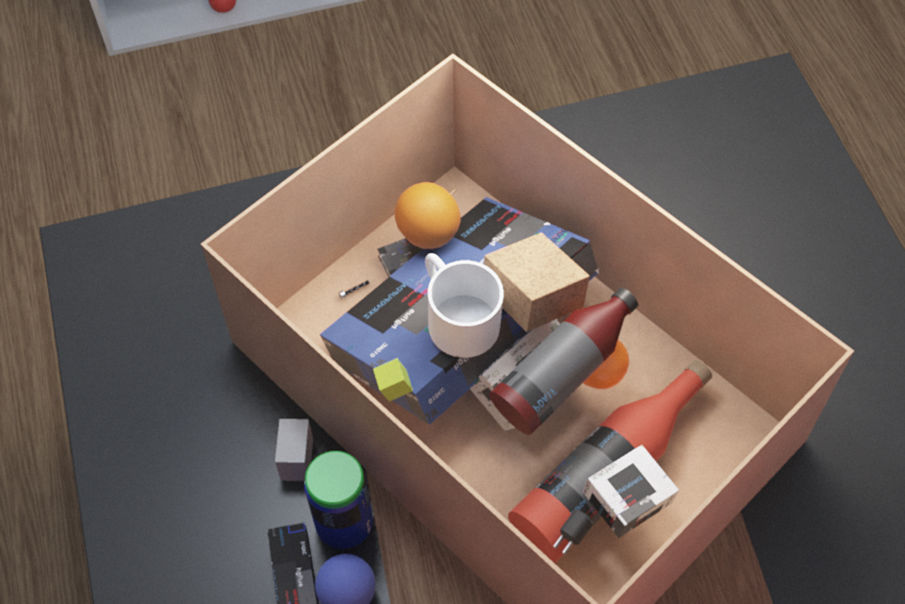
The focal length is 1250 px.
Can you estimate how far the block near (392, 379) is from the ball near (345, 580)?
About 0.22 m.
How far away from the viewer does the point at (8, 463) sit?
About 2.23 m.
Which is nearer in depth, the point at (16, 92) or the ball near (345, 580)?
The ball near (345, 580).
